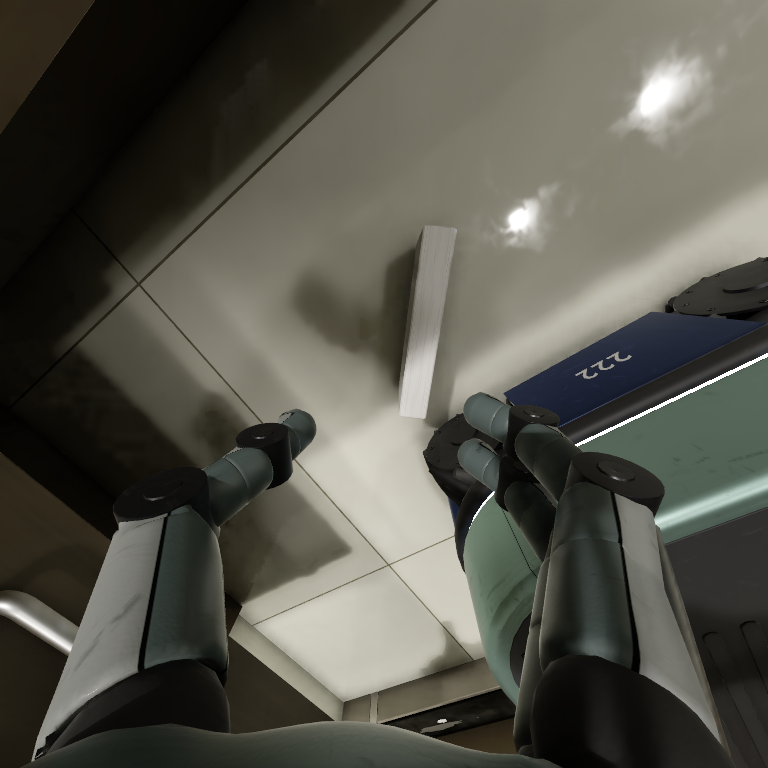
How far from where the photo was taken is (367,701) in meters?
0.650

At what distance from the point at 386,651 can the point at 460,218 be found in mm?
834

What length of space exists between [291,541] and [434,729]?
54.5 cm

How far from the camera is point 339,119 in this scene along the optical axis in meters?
0.299

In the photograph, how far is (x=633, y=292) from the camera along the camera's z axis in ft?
1.120

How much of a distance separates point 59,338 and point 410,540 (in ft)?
2.070

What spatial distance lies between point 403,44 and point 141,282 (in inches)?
16.16

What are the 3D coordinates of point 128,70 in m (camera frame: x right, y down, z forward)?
(-0.242, -0.297, 0.261)

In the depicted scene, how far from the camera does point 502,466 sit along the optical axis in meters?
0.107

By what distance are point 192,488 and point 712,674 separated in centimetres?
35.0

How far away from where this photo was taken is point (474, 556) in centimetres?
23.8

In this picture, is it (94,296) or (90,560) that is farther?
(94,296)

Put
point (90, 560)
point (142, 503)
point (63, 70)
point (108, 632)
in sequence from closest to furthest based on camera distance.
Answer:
point (108, 632) < point (142, 503) < point (90, 560) < point (63, 70)

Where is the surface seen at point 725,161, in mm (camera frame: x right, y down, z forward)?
(365, -238, 294)

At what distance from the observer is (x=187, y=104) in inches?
11.87

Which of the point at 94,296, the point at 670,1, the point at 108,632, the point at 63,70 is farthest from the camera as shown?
the point at 94,296

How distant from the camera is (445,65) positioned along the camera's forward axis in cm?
28.0

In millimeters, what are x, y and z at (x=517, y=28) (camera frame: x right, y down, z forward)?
(130, -347, 269)

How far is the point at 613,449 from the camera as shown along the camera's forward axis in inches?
8.06

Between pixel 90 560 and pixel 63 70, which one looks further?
pixel 63 70

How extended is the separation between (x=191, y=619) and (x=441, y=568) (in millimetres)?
574

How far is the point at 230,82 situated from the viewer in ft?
0.963

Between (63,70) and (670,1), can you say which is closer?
(63,70)
